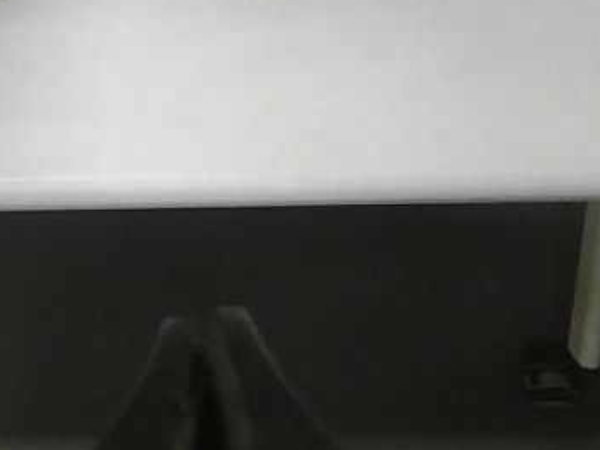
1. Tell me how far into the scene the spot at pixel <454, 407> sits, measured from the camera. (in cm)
About 109.1 centimetres.
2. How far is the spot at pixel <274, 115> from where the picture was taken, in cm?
About 38.7 centimetres from the camera.
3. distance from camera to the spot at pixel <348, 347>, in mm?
Maybe 1099 millimetres.
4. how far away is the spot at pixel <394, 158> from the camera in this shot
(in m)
It's roughly 0.386 metres from the lens.
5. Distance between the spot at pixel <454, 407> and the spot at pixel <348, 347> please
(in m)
About 0.143 metres apart.
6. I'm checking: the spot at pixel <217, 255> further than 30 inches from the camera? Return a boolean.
True
